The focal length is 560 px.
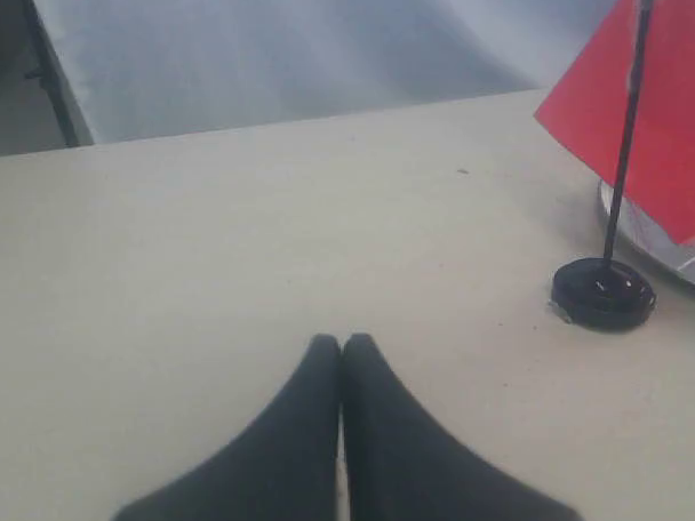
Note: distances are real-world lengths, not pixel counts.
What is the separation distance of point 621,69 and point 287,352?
28.8 cm

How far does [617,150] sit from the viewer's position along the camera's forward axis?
385 millimetres

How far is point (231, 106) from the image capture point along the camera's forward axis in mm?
956

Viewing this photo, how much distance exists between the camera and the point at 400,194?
53.8 cm

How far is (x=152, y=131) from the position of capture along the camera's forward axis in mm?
940

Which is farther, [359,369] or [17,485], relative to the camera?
[17,485]

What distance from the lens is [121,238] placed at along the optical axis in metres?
0.487

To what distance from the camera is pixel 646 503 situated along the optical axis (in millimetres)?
283

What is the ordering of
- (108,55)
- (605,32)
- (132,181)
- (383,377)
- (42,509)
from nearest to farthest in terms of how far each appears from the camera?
1. (383,377)
2. (42,509)
3. (605,32)
4. (132,181)
5. (108,55)

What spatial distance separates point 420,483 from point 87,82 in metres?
0.958

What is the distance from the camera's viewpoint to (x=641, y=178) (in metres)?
0.372

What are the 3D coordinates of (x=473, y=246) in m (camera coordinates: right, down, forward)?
(0.104, -0.012, 0.465)

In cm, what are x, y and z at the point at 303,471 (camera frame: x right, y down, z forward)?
(-0.5, 2.4, 6.6)

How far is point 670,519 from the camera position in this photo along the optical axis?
0.905ft

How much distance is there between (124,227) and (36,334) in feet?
0.445

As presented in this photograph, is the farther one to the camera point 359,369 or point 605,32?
point 605,32

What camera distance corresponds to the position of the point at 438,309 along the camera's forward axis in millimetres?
401

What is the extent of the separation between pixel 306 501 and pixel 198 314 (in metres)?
0.360

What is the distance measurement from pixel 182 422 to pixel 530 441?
195 millimetres

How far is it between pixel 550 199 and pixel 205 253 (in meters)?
0.316

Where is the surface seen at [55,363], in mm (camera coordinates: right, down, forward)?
(-188, 66, 368)

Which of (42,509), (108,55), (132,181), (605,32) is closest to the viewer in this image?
(42,509)

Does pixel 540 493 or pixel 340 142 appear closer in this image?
pixel 540 493
